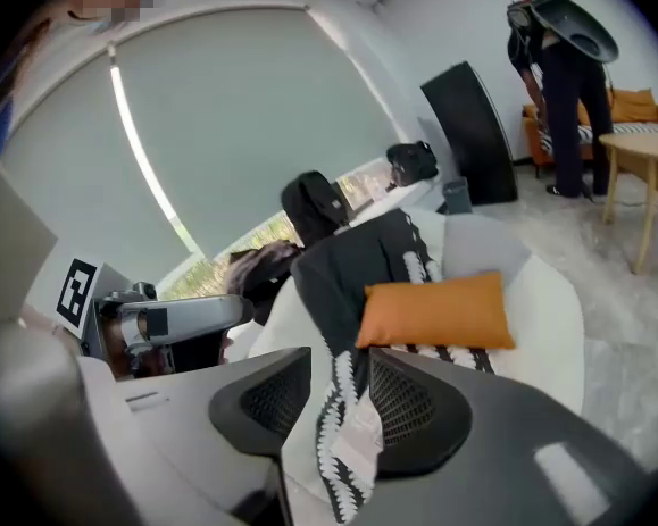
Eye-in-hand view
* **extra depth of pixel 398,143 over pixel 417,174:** 19.8cm
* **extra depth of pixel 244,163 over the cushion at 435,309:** 43.2cm
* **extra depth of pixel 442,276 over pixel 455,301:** 14.7cm
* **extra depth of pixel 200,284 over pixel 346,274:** 31.0cm
